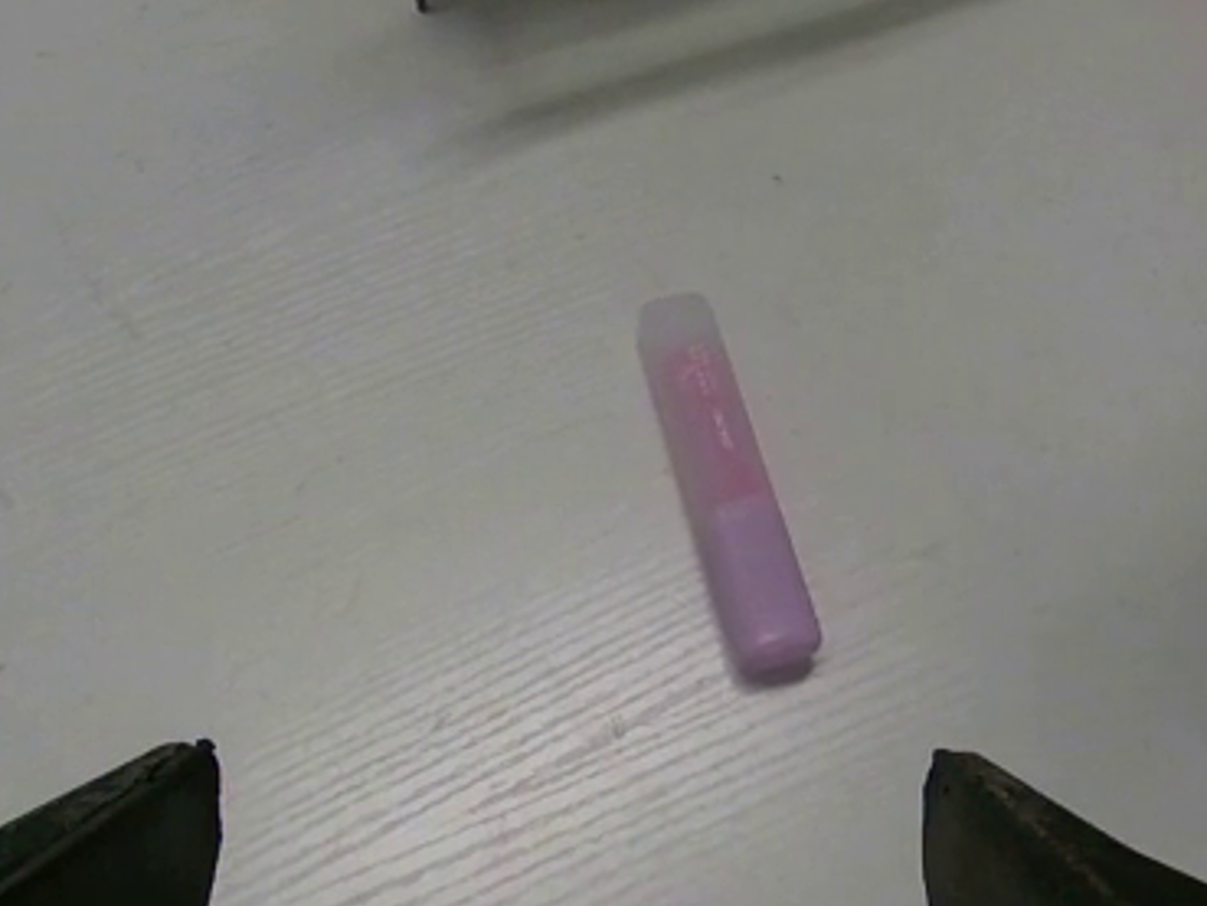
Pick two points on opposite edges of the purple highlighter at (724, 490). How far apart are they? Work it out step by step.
Physical size ≈ 2.5 cm
Edges: (682, 505), (766, 477)
Apparent size = √((766 - 682)² + (505 - 477)²) = 89 px
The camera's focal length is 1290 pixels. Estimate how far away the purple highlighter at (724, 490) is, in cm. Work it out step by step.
Distance = focal length · physical size / apparent size = 1290 · 2.5 / 89 = 36.2 cm
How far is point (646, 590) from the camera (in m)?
0.363
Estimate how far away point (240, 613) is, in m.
0.359
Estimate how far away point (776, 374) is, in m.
0.386
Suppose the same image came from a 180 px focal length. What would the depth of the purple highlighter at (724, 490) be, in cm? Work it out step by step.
Distance = focal length · physical size / apparent size = 180 · 2.5 / 89 = 5.1 cm
